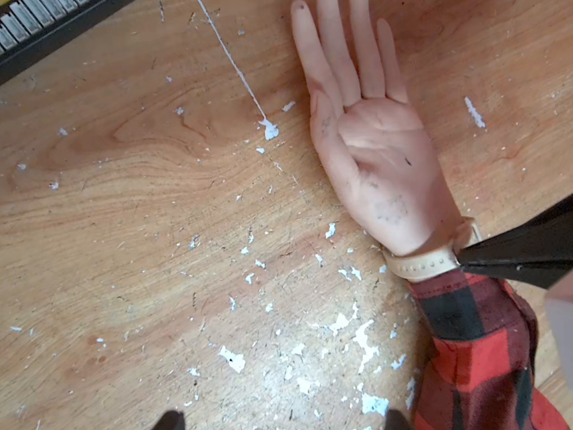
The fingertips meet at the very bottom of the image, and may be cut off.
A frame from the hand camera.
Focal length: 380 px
Q1. How far to the side of the end effector does the plaid sleeve lie? I need it in millimeters. No need to be exact.
A1. 132 mm right.

Q2. Is the gripper going to be short of the plaid sleeve even after moving 70 mm in the direction it points?
A2. Yep.

